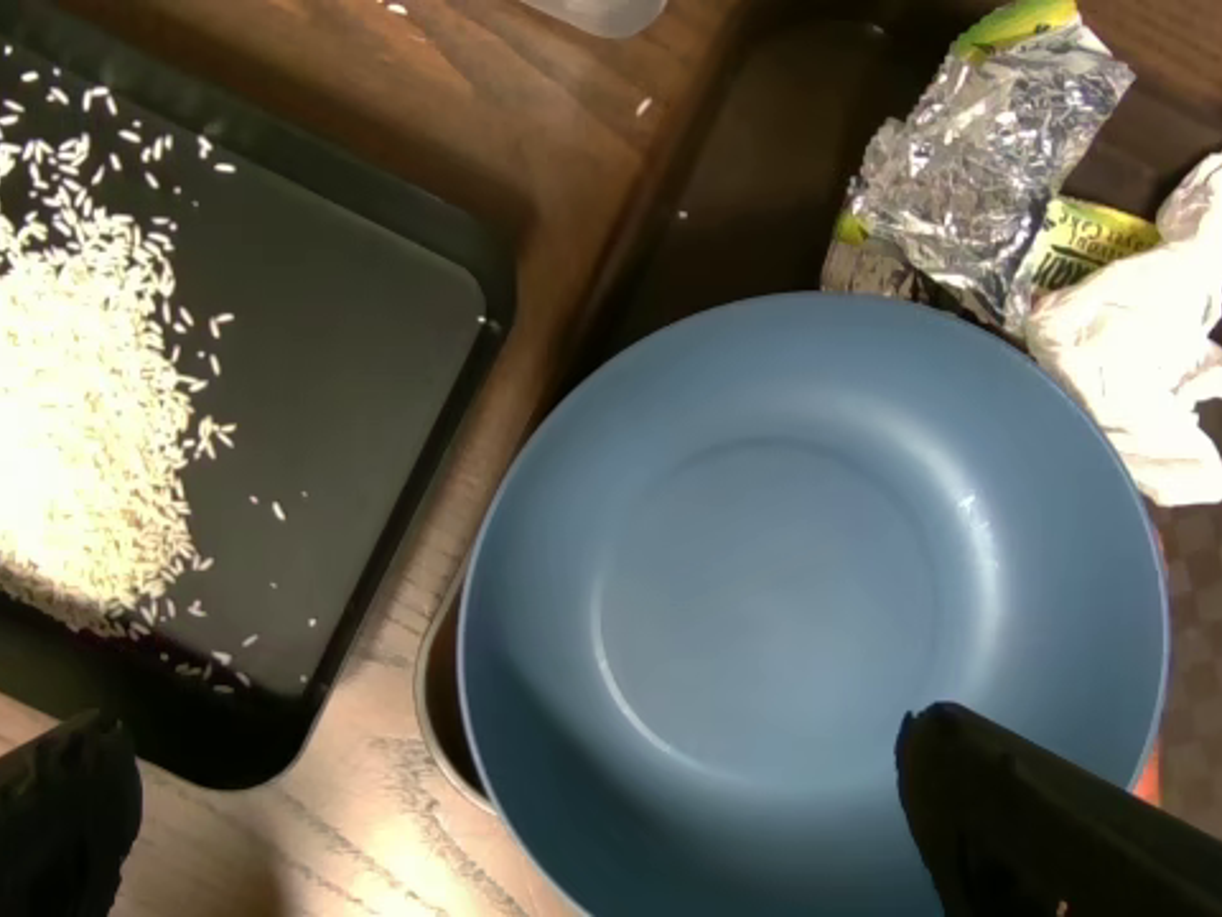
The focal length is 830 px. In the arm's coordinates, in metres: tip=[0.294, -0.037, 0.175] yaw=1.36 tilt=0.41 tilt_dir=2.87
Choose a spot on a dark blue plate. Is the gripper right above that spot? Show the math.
Dark blue plate: at (815, 538)
Going straight down, the gripper lands at: (495, 557)
Error right in the picture ~ 0.107 m
Error up in the picture ~ 0.000 m
Picture right, in the arm's axes = (cos(yaw), sin(yaw)) = (cos(1.36), sin(1.36)) = (0.209, 0.978)
Picture up, in the arm's axes = (-sin(yaw), cos(yaw)) = (-0.978, 0.209)
Move = error right * picture right + error up * picture up = 0.107 * (0.209, 0.978) + 0.000 * (-0.978, 0.209) = (0.022, 0.105) m
New position = tip + move = (0.294, -0.037) + (0.022, 0.105) = (0.316, 0.068) m
Distance to move = sqrt(0.022**2 + 0.105**2) = 0.107 m
Lined up (within 0.02 m)? 0.107 >= 0.02, so no
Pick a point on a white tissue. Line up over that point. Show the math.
White tissue: at (1121, 329)
Going straight down, the gripper lands at: (495, 557)
Error right in the picture ~ 0.186 m
Error up in the picture ~ 0.068 m
Picture right, in the arm's axes = (cos(yaw), sin(yaw)) = (cos(1.36), sin(1.36)) = (0.209, 0.978)
Picture up, in the arm's axes = (-sin(yaw), cos(yaw)) = (-0.978, 0.209)
Move = error right * picture right + error up * picture up = 0.186 * (0.209, 0.978) + 0.068 * (-0.978, 0.209) = (-0.028, 0.196) m
New position = tip + move = (0.294, -0.037) + (-0.028, 0.196) = (0.266, 0.159) m
Distance to move = sqrt((-0.028)**2 + 0.196**2) = 0.198 m
Lined up before moving (within 0.02 m)? 0.198 >= 0.02, so no
